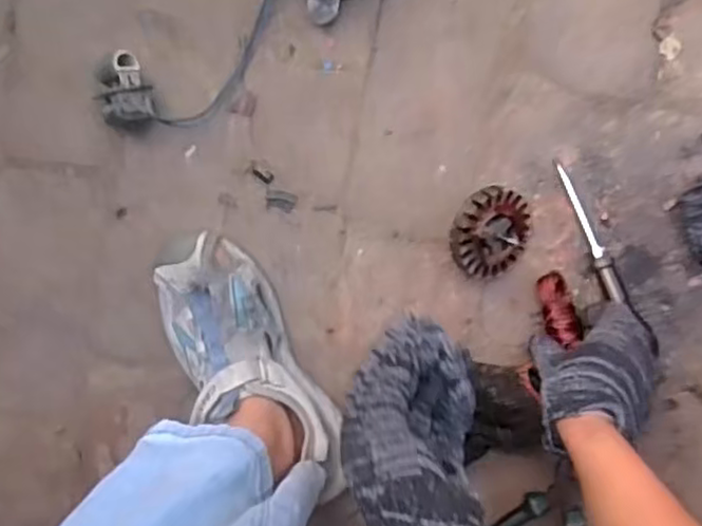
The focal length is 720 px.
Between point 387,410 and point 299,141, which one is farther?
point 299,141

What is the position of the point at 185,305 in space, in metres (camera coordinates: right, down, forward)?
(-0.145, 0.039, 0.652)

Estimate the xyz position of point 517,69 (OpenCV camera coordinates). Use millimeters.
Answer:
(153, -174, 655)

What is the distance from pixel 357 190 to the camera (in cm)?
68.0

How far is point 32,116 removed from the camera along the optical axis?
733mm

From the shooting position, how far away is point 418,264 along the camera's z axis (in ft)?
2.177

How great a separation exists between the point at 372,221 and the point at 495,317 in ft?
0.476

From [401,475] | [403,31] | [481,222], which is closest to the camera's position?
[401,475]

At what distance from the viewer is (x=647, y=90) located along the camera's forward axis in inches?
24.72

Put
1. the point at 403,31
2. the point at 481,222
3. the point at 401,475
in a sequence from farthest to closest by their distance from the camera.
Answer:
the point at 403,31, the point at 481,222, the point at 401,475

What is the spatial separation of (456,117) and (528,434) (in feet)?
0.954

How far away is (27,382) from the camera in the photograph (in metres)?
0.734

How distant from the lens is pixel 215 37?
0.714 metres

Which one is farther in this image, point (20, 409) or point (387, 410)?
point (20, 409)

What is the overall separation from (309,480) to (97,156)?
0.380m

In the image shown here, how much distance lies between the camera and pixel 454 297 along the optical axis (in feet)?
2.129

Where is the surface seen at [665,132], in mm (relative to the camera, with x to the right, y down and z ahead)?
(279, -114, 626)

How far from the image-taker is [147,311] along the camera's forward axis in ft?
2.340

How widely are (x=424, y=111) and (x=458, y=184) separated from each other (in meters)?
0.074

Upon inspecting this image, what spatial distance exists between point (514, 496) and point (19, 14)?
2.154 ft

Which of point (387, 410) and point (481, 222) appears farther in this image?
point (481, 222)

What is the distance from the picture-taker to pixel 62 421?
0.728 m

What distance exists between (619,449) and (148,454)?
325mm
